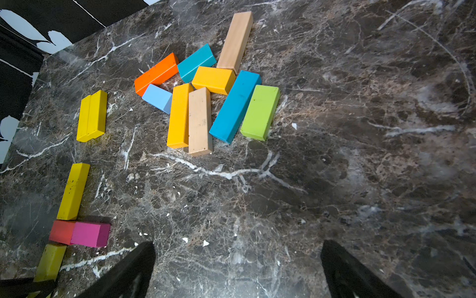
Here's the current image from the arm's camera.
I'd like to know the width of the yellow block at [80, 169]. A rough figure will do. Roughly 3 cm.
